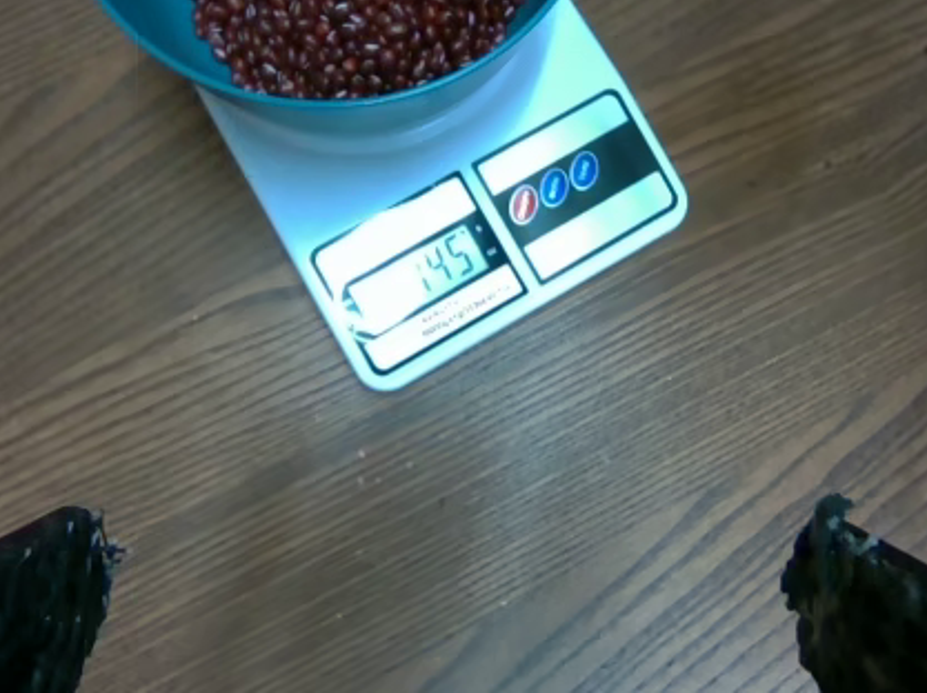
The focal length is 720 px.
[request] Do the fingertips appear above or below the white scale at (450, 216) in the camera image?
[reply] The fingertips appear below the white scale at (450, 216) in the camera image.
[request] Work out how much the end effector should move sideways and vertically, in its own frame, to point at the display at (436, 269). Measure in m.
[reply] The sideways and vertical offset from the gripper's axis to the display at (436, 269) is 0.009 m to the left and 0.045 m down.
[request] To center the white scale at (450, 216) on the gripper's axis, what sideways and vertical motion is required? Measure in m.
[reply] Move 0.004 m to the left and 0.026 m down.
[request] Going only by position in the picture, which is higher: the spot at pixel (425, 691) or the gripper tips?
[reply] The gripper tips are higher in the picture.
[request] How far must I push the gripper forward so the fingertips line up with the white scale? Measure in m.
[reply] Around 0.201 m to go.
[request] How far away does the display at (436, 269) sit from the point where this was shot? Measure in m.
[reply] 0.286 m.
